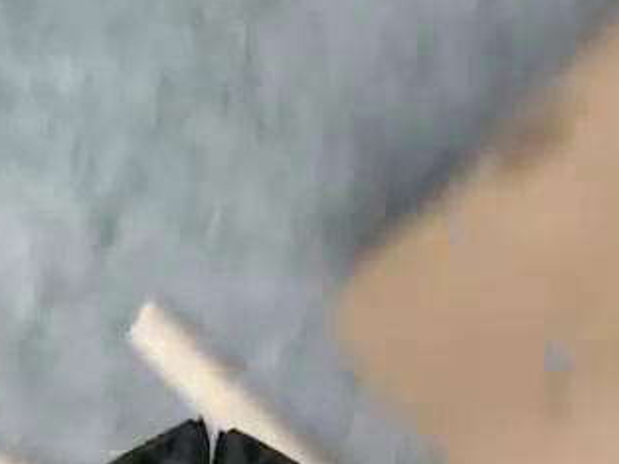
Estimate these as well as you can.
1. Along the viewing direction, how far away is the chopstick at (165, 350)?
Somewhere near 17.5 cm.
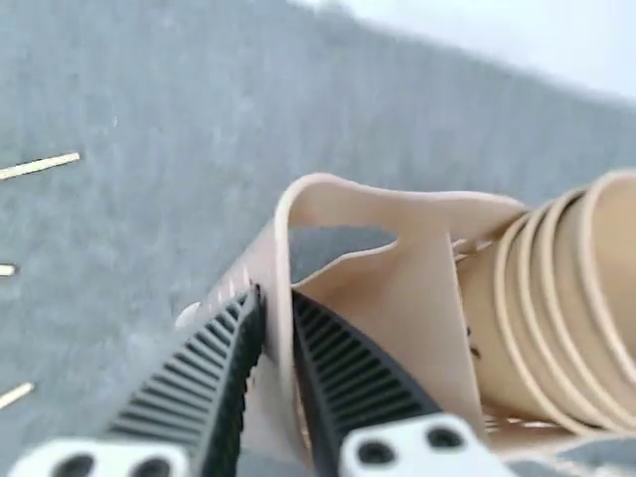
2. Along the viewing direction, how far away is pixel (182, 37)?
Somewhere near 31.0 cm.
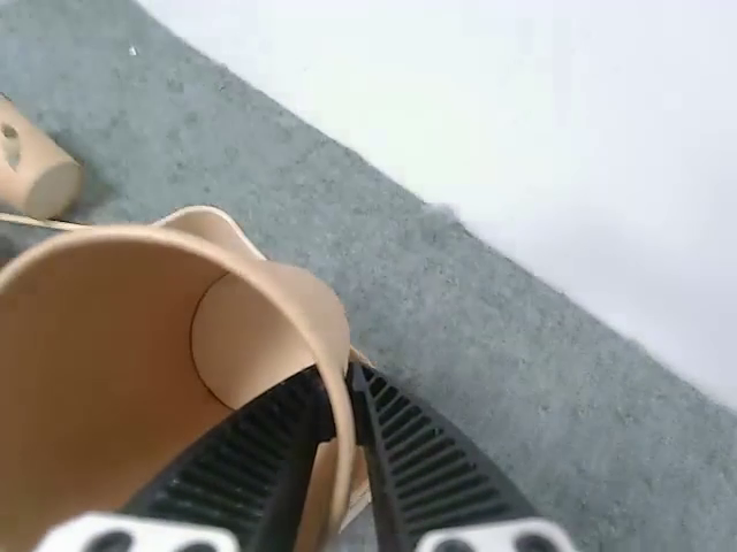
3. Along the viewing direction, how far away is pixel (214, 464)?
Somewhere near 9.0 cm.
